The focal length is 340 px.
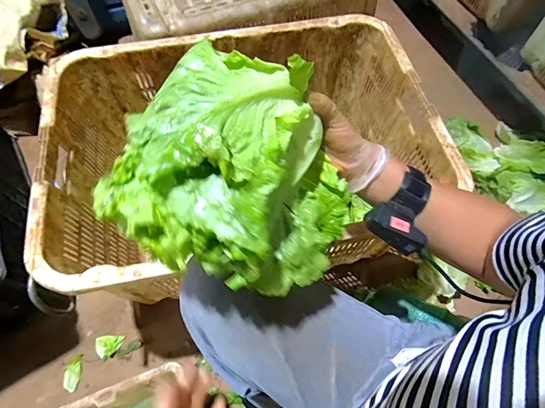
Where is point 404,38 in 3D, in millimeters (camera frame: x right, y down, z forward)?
(474, -598, 1205)

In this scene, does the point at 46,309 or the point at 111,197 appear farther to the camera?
the point at 46,309

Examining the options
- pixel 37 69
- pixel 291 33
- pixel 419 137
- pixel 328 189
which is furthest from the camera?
pixel 37 69

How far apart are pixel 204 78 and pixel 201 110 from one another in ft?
0.110

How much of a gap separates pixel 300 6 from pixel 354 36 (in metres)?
0.148

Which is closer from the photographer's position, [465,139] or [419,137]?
[419,137]

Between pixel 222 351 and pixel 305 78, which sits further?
pixel 222 351

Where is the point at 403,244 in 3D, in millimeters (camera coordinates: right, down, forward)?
(148, 46, 379)

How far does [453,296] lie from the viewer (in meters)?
0.787

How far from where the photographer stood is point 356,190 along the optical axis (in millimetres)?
400

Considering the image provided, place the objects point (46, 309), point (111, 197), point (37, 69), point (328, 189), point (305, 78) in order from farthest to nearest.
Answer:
point (37, 69), point (46, 309), point (328, 189), point (305, 78), point (111, 197)

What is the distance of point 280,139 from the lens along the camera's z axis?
28.8cm

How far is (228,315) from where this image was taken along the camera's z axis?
0.372m

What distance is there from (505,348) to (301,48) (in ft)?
2.216

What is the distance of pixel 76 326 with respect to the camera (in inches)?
29.86

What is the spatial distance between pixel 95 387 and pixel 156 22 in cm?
78.3

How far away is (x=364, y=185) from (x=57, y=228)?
0.466 metres

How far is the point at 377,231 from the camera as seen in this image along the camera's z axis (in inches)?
14.81

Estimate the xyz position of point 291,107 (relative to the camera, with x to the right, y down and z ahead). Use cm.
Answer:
(1.8, -9.3, 32.2)

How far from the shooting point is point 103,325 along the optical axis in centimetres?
76.8

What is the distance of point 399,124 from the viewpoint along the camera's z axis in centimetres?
68.6

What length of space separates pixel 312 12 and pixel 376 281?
0.657 meters

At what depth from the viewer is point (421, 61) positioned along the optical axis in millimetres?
1143
